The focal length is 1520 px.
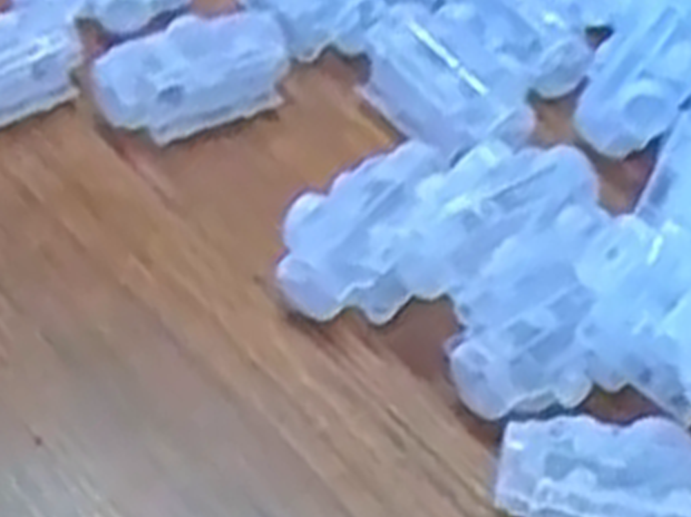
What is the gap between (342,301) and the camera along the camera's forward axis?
1.543ft

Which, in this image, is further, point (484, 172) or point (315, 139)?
point (315, 139)

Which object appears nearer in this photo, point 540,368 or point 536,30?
point 540,368

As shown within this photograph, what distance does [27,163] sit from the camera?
0.535 meters

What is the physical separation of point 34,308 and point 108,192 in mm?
57

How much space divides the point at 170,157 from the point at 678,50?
0.176 metres

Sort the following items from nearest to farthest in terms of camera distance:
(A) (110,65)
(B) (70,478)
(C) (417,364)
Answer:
(B) (70,478) → (C) (417,364) → (A) (110,65)

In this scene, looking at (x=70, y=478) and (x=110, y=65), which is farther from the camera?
(x=110, y=65)

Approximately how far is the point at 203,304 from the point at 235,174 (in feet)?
0.196

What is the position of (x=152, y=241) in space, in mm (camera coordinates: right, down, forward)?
(-64, -5, 501)

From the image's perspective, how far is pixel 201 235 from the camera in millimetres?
508

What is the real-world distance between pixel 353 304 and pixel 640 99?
12.3 cm

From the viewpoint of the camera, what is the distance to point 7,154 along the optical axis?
53.6cm

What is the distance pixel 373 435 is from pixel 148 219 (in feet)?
0.392

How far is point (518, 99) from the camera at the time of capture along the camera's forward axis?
0.533 m

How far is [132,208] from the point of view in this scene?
1.681 feet

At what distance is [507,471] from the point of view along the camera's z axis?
16.29 inches

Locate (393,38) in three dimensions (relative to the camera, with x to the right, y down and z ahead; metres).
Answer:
(0.017, -0.079, 0.557)

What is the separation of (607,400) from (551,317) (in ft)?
0.119

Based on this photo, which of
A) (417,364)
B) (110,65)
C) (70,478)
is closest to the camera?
(70,478)

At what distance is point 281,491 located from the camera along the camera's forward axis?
1.401ft

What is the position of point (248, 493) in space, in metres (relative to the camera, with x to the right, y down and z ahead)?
(-0.027, 0.067, 0.426)

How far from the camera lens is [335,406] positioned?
45.4cm
